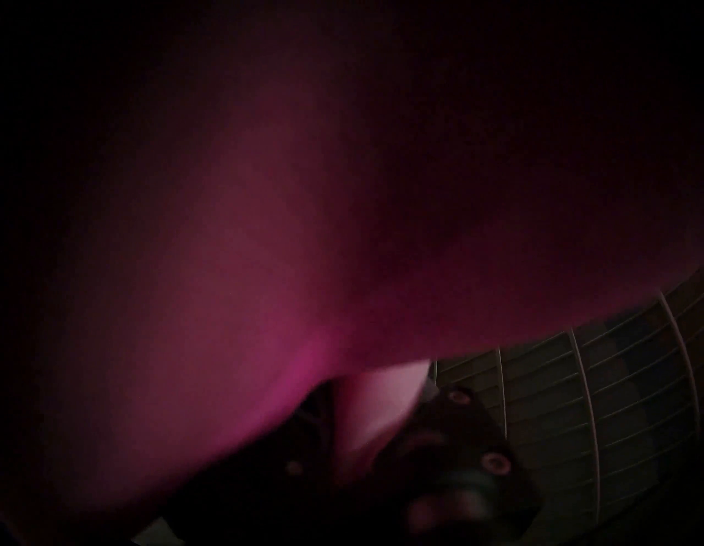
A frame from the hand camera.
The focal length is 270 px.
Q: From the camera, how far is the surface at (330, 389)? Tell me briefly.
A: 7.7 centimeters, roughly.
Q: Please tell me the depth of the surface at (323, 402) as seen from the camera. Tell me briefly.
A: Depth: 7.6 centimeters.
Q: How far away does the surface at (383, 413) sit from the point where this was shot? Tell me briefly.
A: 6.9 centimeters or so.
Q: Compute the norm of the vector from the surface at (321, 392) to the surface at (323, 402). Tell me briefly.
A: I get 0.3 centimeters.
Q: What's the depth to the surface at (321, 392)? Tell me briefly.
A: Roughly 7.8 centimeters from the viewpoint.
